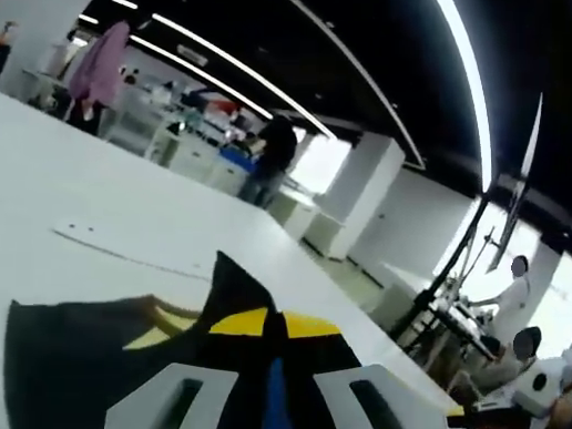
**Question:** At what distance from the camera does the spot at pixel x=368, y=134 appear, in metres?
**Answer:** approximately 4.65 m

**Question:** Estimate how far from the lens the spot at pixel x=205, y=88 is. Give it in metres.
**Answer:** approximately 5.53 m

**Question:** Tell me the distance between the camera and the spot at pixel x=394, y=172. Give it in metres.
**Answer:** approximately 4.64 m

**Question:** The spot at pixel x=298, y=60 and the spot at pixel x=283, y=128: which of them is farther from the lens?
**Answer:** the spot at pixel x=298, y=60

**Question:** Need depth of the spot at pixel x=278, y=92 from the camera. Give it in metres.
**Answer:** approximately 4.86 m

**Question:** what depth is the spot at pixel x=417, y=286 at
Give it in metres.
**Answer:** approximately 1.93 m

